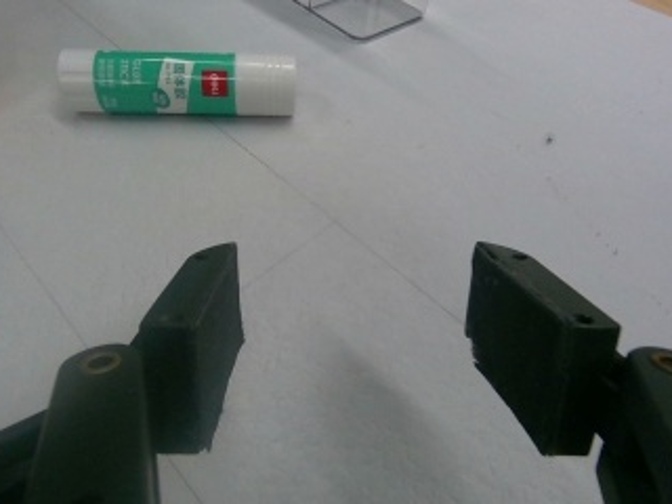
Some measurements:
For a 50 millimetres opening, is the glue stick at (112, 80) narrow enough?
Yes.

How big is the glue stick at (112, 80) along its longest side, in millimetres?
95

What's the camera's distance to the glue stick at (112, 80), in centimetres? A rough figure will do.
18

